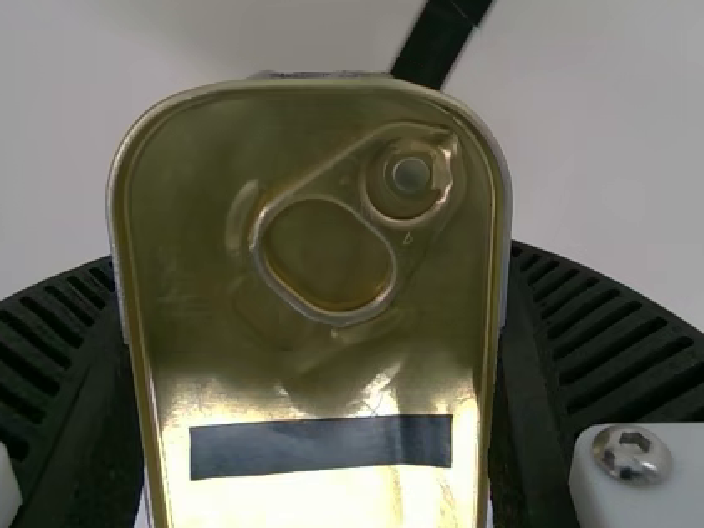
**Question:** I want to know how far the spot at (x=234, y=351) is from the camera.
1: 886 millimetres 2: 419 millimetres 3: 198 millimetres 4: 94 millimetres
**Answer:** 4

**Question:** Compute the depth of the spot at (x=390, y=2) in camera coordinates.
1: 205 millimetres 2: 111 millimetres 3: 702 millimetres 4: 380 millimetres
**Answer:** 1

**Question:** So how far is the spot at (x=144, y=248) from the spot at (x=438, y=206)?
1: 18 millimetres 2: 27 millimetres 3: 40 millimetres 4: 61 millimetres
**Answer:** 3

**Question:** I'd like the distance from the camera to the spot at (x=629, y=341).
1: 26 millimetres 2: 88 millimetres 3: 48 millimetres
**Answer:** 2

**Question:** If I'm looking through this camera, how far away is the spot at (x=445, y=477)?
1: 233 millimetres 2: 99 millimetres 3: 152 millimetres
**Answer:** 2

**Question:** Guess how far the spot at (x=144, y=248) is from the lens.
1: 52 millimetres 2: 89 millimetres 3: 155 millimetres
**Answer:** 2

